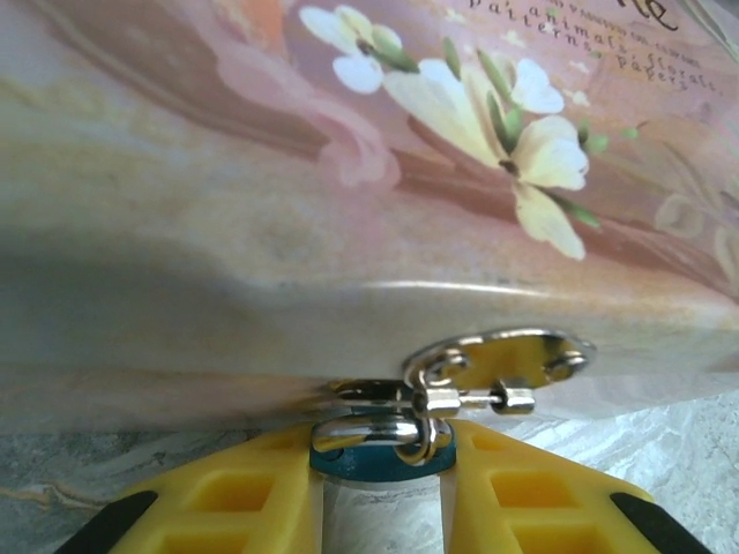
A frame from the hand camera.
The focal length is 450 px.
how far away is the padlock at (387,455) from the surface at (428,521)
About 2.0 in
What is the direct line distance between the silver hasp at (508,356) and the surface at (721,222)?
About 1.6 in
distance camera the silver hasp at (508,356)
About 1.9 in
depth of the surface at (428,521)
About 4.5 in
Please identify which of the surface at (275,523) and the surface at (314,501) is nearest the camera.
The surface at (275,523)
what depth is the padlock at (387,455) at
About 3.0 in
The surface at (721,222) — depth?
About 2.5 in
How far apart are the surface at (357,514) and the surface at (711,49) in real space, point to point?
About 5.1 in
